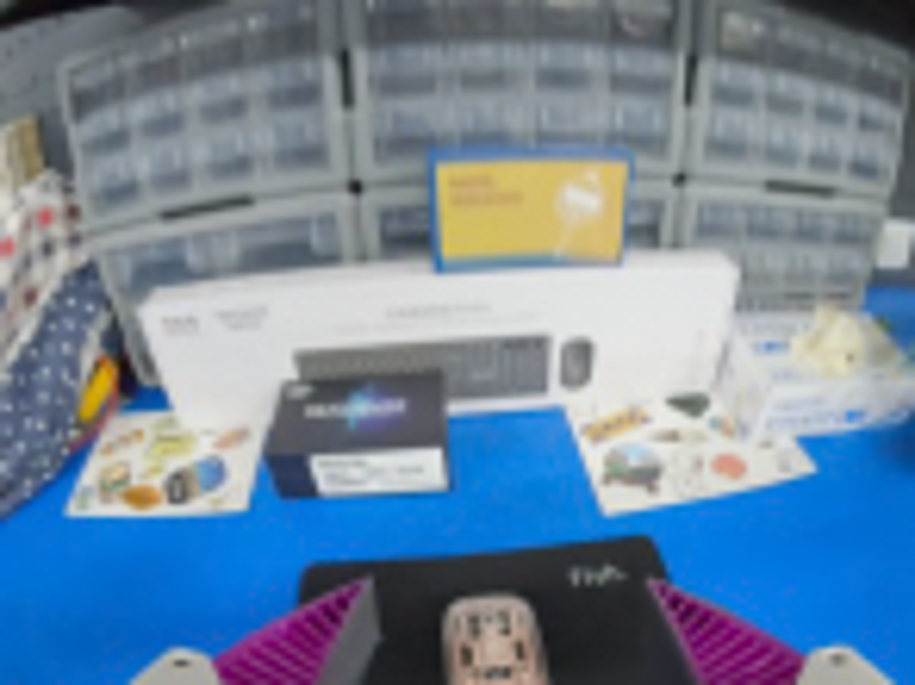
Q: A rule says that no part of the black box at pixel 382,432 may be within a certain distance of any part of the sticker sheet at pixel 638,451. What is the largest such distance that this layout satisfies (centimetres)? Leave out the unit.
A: 11.4
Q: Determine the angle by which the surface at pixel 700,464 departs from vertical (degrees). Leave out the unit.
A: 88
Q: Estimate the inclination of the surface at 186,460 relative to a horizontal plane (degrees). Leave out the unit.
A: 0
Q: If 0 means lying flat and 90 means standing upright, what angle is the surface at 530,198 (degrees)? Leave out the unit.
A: 89
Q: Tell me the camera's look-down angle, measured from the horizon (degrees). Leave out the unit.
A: 32
